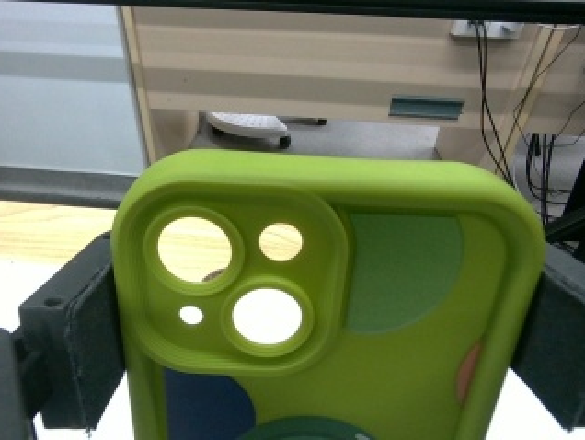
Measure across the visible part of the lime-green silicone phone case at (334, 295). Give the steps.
Actual span ≈ 7.8 cm
Opposite edges: (118, 295), (530, 295)
Span in pixels = 530 - 118 = 412 px
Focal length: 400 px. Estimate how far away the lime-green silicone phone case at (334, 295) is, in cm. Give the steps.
Distance = focal length × actual span / span in pixels = 400 × 7.8 / 412 = 7.6 cm
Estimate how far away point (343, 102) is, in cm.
124.4
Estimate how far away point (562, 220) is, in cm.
104.9
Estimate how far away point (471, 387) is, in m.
0.084
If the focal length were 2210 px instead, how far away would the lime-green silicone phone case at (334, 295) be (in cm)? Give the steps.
Distance = focal length × actual span / span in pixels = 2210 × 7.8 / 412 = 41.8 cm
